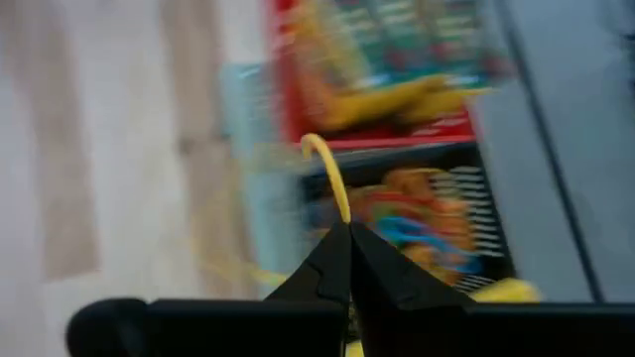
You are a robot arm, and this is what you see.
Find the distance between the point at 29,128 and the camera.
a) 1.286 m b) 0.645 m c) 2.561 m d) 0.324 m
d)
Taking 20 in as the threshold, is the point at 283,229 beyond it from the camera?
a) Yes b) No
b)
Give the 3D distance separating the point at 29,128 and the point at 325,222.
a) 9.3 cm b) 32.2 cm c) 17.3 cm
b)
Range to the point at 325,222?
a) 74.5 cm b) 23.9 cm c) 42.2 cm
b)
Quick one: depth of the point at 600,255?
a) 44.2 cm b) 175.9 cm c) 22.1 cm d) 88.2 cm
b)
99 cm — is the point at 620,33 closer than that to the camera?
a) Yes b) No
b)
